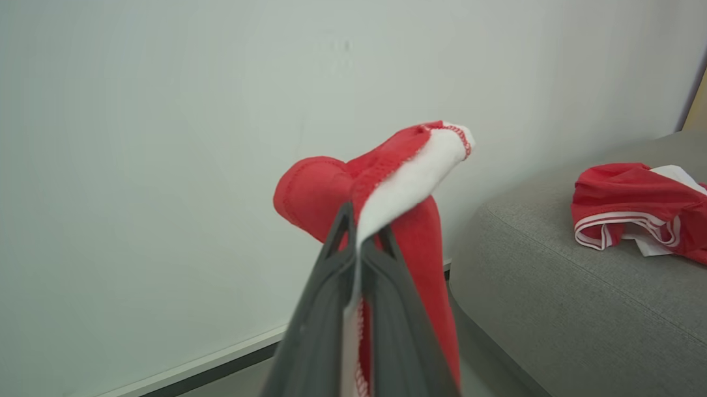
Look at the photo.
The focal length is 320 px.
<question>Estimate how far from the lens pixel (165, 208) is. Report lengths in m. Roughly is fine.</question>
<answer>0.45 m</answer>
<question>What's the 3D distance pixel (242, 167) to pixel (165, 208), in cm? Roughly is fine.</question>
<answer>12 cm</answer>
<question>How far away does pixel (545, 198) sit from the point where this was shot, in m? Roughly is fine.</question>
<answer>0.56 m</answer>
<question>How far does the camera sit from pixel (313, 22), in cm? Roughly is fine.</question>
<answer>44 cm</answer>
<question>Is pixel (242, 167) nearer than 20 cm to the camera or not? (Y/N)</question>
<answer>N</answer>
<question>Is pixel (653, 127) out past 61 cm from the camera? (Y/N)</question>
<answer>Y</answer>
